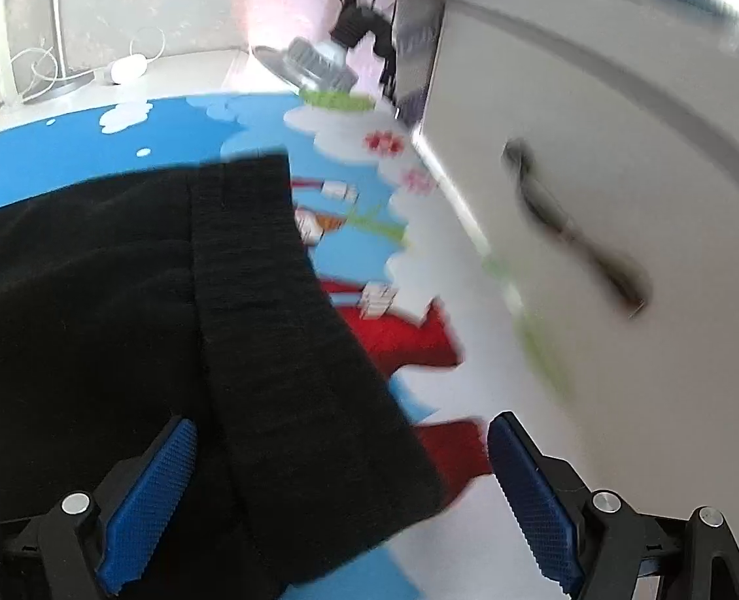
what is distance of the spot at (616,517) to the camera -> 6.3 cm
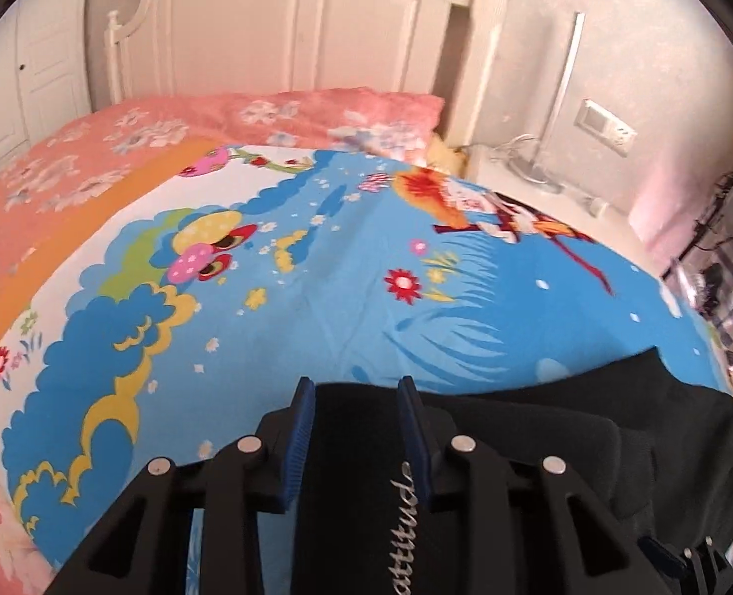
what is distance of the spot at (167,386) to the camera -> 17.9 cm
